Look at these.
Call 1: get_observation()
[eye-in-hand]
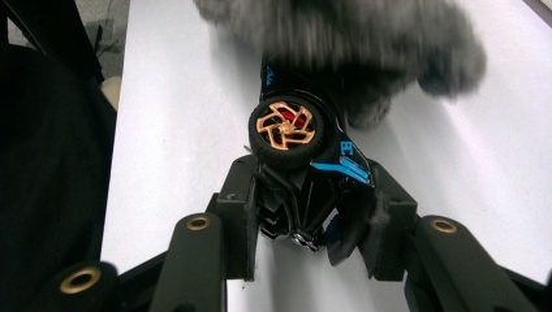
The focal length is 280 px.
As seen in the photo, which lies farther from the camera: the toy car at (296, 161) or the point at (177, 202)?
the point at (177, 202)
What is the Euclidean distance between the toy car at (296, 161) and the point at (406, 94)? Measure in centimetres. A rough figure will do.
approx. 13 cm
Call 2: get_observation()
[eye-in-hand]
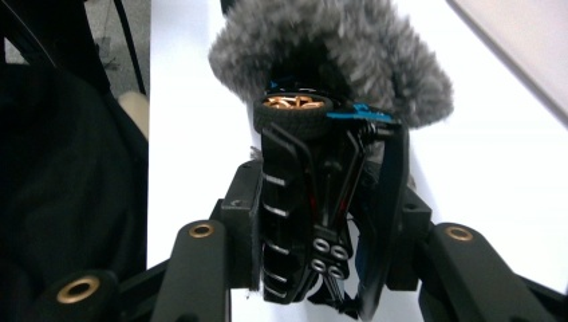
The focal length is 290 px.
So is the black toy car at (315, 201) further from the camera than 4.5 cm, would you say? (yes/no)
yes
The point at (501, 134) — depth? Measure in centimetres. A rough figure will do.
approx. 21 cm
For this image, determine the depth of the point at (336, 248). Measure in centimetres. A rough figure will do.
approx. 8 cm
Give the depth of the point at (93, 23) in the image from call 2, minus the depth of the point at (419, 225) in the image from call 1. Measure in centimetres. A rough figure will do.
133 cm
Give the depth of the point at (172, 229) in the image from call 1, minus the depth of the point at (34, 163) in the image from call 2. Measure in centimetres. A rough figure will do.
-11 cm
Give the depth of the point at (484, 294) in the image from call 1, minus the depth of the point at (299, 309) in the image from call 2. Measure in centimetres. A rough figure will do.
-11 cm
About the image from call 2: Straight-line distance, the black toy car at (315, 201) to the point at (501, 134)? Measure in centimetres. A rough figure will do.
approx. 20 cm
